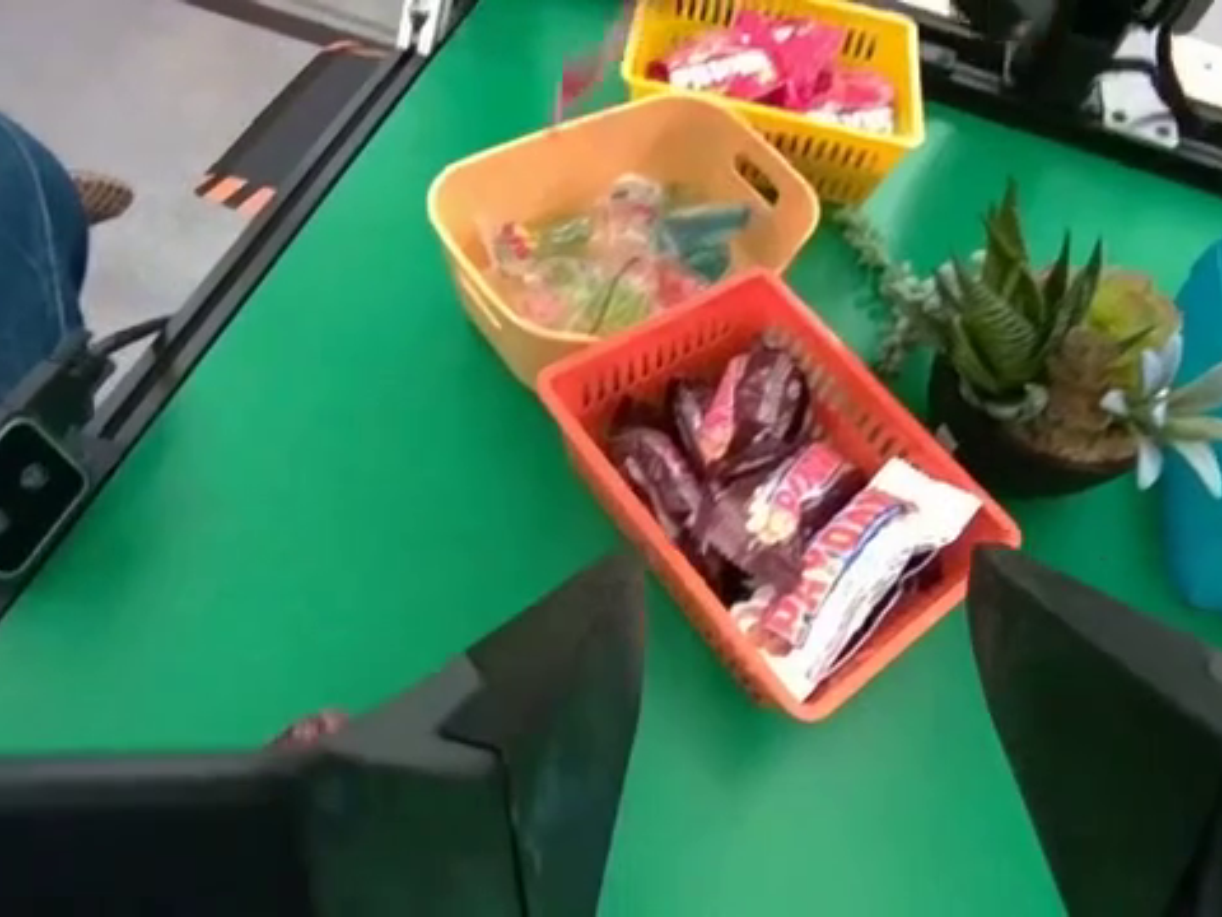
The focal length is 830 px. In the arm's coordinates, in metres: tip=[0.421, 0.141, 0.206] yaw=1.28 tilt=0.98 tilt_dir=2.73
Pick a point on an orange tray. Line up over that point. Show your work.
Orange tray: at (599, 385)
Spot straight below the gripper: (653, 857)
Gap right in the picture ≈ -0.033 m
Gap up in the picture ≈ 0.157 m
Picture right, in the arm's axes = (cos(yaw), sin(yaw)) = (cos(1.28), sin(1.28)) = (0.287, 0.958)
Picture up, in the arm's axes = (-sin(yaw), cos(yaw)) = (-0.958, 0.287)
Move = gap right · picture right + gap up · picture up = -0.033 · (0.287, 0.958) + 0.157 · (-0.958, 0.287) = (-0.160, 0.013) m
New position = tip + move = (0.421, 0.141) + (-0.160, 0.013) = (0.261, 0.154) m
Length of the move = √((-0.160)² + 0.013²) = 0.161 m
Lined up before the move (within 0.02 m)? 0.161 ≥ 0.02, so no
